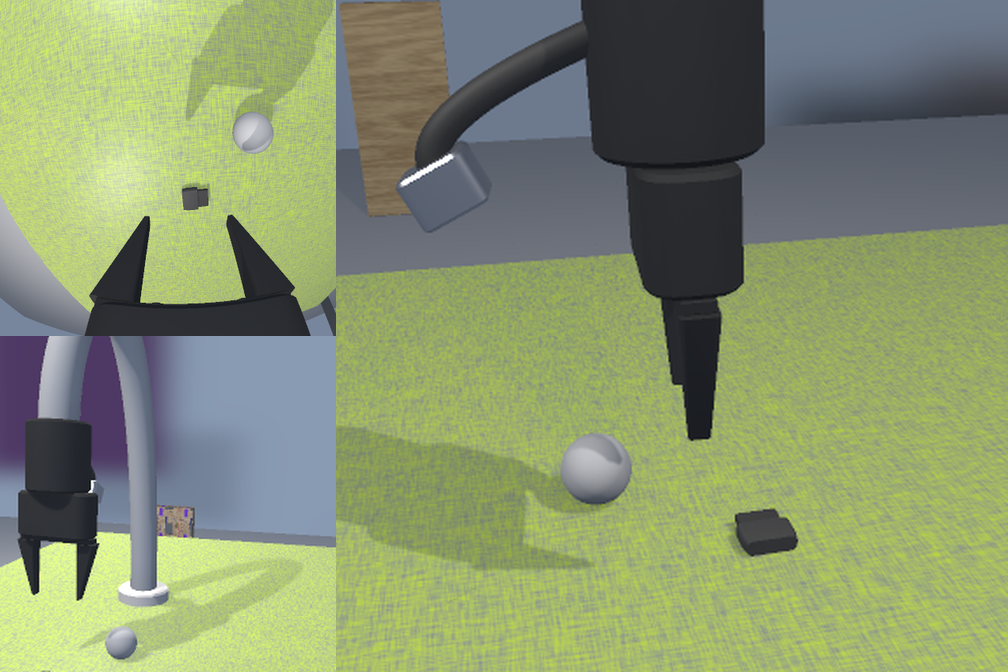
### How far into the scene is the plug near (194,198), counting from the camera?
About 219 millimeters from the camera.

### Seen from the camera, which is farther off, the surface at (229,170) or the ball near (253,132)?
I'd go with the surface at (229,170).

### does the surface at (285,166) sit further than 90 millimeters away from the lens
Yes or no?
Yes.

